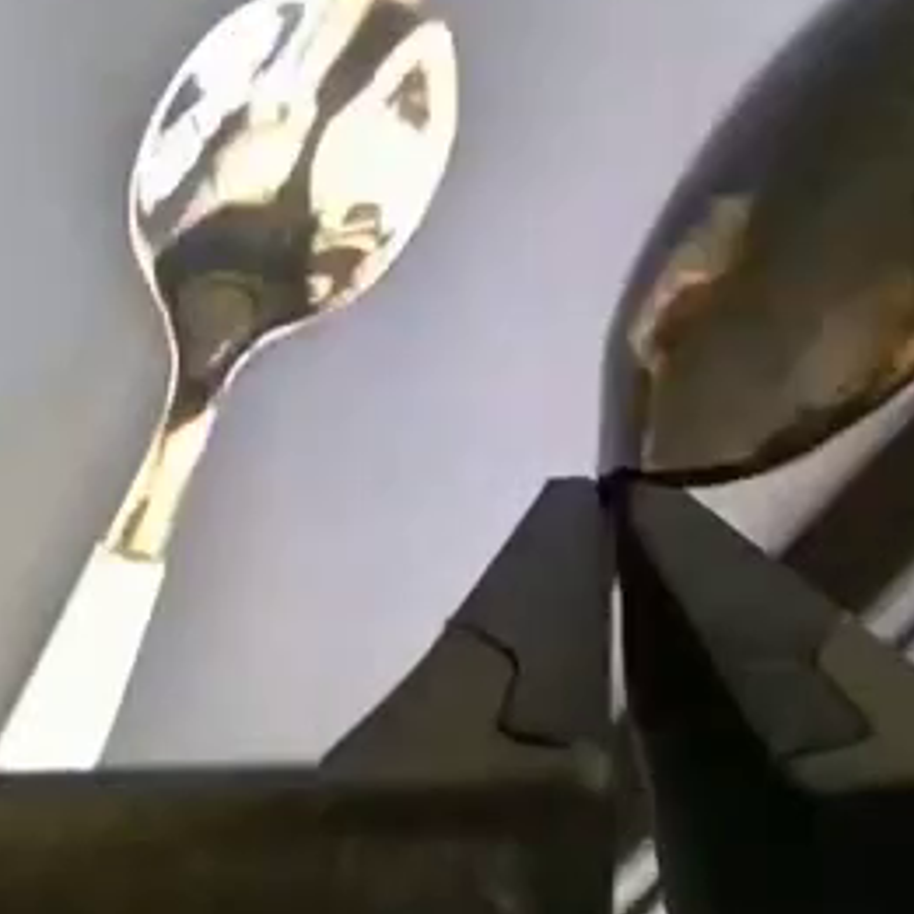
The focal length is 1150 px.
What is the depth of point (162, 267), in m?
0.122
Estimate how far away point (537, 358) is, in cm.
14.3
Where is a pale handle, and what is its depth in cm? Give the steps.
Pixel: (82, 667)
Edges: (42, 648), (124, 688)
Span in pixels = sqrt((124 - 42)^2 + (688 - 648)^2) = 91 px
Real span: about 1.1 cm
Depth = focal length * real span / span in pixels = 1150 * 1.1 / 91 = 13.9 cm
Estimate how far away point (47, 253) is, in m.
0.118
